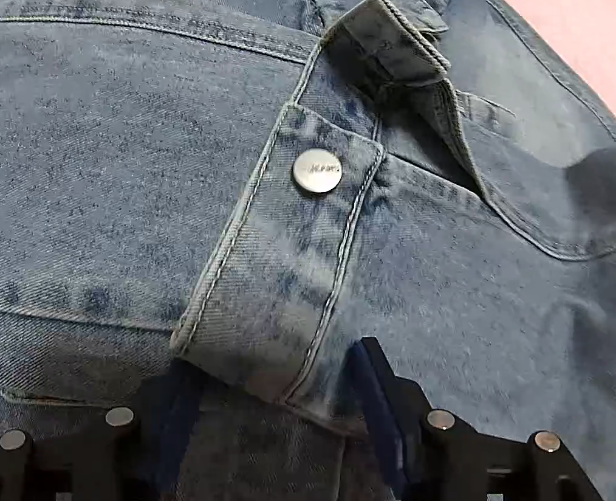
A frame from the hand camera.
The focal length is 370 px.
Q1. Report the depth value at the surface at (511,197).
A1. I'd estimate 16.9 centimeters.

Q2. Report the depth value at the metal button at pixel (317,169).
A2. I'd estimate 13.6 centimeters.

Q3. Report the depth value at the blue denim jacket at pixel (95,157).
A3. I'd estimate 11.5 centimeters.

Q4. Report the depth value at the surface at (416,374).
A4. I'd estimate 13.5 centimeters.

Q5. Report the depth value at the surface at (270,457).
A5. I'd estimate 11.6 centimeters.

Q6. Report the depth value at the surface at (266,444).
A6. I'd estimate 11.6 centimeters.

